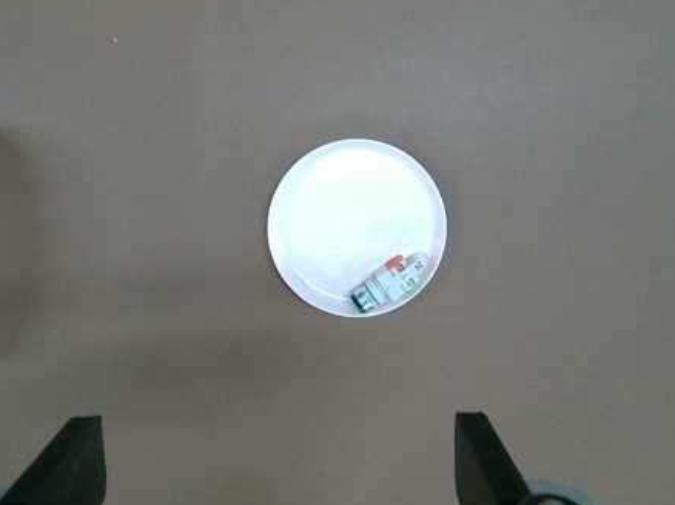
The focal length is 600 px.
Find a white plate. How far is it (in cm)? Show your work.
Position in the image: (355, 205)
Opposite edges: (268, 227), (446, 227)
Span in the image = 446 − 268 = 178 px
Actual span ≈ 18.4 cm
Depth = focal length × actual span ÷ span in the image = 600 × 18.4 ÷ 178 = 62.0 cm
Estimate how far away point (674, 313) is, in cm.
63.3
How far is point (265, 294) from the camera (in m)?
0.641
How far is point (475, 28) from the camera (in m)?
0.617
